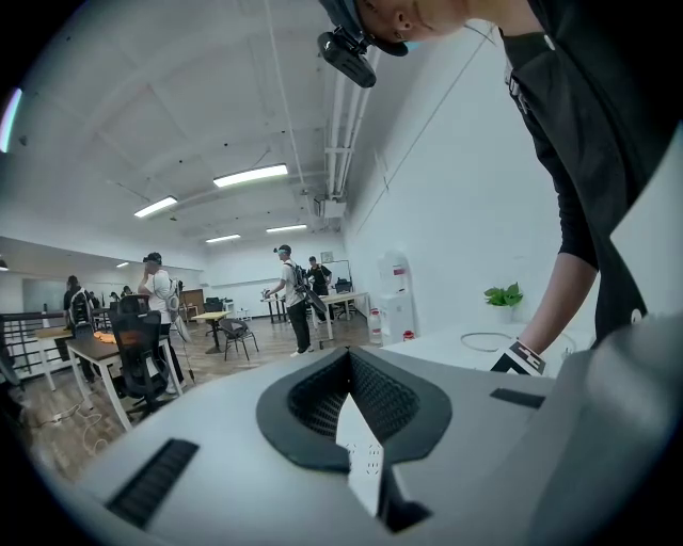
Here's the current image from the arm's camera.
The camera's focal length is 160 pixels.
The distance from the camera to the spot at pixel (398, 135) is 131 cm.
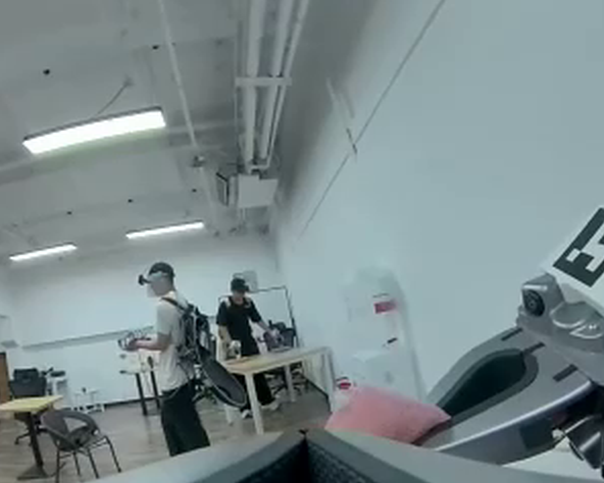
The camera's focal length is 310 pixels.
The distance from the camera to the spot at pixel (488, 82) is 93 cm.
